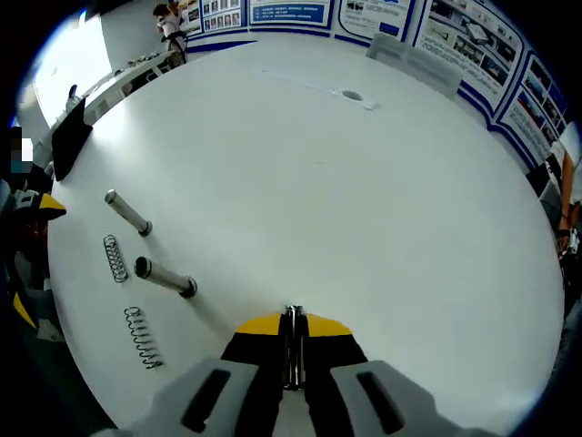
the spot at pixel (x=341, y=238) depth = 6.1 inches.
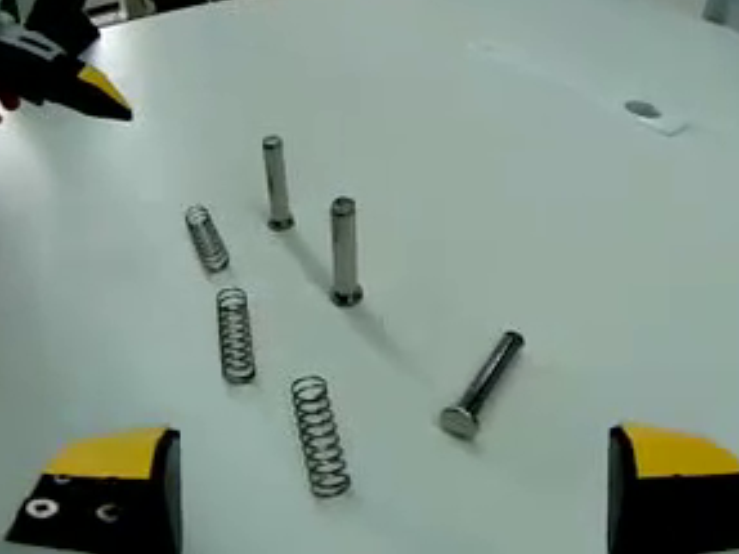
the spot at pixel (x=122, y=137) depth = 17.0 inches.
